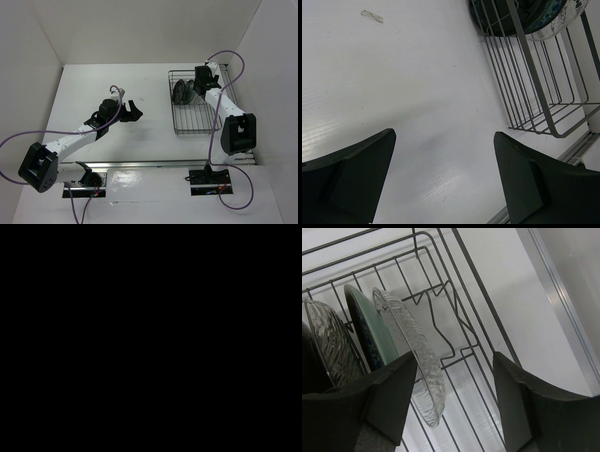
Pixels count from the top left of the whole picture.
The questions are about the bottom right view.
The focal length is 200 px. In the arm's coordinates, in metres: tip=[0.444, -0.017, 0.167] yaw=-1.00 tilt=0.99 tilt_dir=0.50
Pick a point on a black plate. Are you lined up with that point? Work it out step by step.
Black plate: pixel (304, 367)
Going straight down, the gripper lands at: (447, 354)
Error right in the image ~ -0.114 m
Error up in the image ~ -0.010 m
Image right, in the arm's axes = (cos(yaw), sin(yaw)) = (cos(-1.00), sin(-1.00)) = (0.540, -0.841)
Image up, in the arm's axes = (-sin(yaw), cos(yaw)) = (0.841, 0.540)
Move = error right * image right + error up * image up = -0.114 * (0.540, -0.841) + (-0.010) * (0.841, 0.540) = (-0.070, 0.090) m
Target = tip + move = (0.444, -0.017) + (-0.070, 0.090) = (0.374, 0.073) m
Length of the move = sqrt((-0.070)**2 + 0.090**2) = 0.114 m
Lined up (within 0.02 m)? 0.114 >= 0.02, so no
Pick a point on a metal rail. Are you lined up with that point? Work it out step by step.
Metal rail: pixel (562, 297)
Going straight down, the gripper lands at: (447, 354)
Error right in the image ~ 0.198 m
Error up in the image ~ 0.099 m
Image right, in the arm's axes = (cos(yaw), sin(yaw)) = (cos(-1.00), sin(-1.00)) = (0.540, -0.841)
Image up, in the arm's axes = (-sin(yaw), cos(yaw)) = (0.841, 0.540)
Move = error right * image right + error up * image up = 0.198 * (0.540, -0.841) + 0.099 * (0.841, 0.540) = (0.190, -0.113) m
Target = tip + move = (0.444, -0.017) + (0.190, -0.113) = (0.634, -0.130) m
Length of the move = sqrt(0.190**2 + (-0.113)**2) = 0.221 m
Lined up (within 0.02 m)? 0.221 >= 0.02, so no
